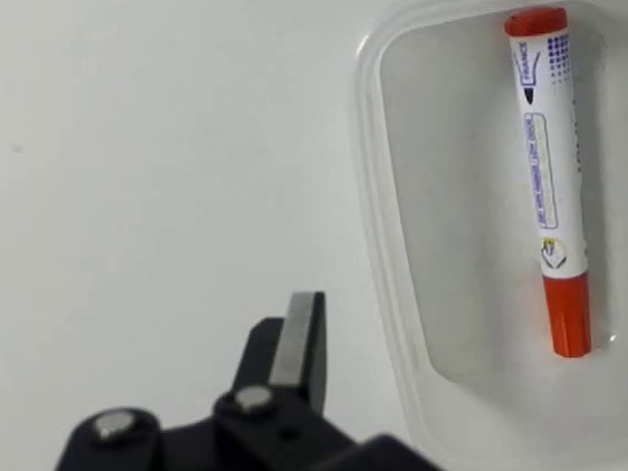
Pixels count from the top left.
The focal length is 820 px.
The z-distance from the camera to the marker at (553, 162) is 0.274 m.
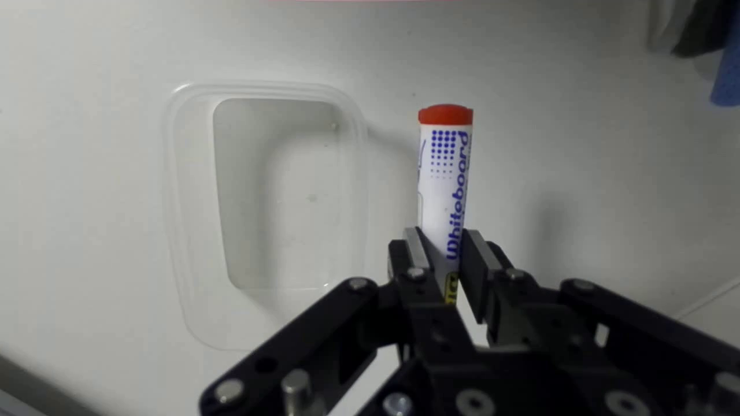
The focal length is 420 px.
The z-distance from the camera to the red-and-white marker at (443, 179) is 0.158 m.
